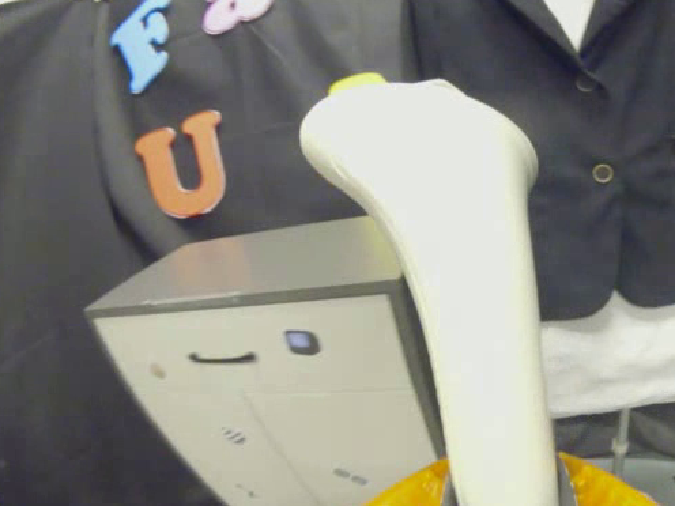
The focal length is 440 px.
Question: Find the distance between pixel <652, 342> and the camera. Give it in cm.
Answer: 45.0 centimeters, roughly.

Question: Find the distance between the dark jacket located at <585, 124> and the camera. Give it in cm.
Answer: 42.1 centimeters, roughly.

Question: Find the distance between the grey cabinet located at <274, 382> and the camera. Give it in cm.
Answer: 55.8 centimeters, roughly.

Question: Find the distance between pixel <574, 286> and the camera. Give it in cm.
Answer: 46.0 centimeters, roughly.

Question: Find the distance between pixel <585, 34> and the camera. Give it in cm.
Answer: 39.8 centimeters, roughly.

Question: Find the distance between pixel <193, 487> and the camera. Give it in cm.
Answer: 114.7 centimeters, roughly.

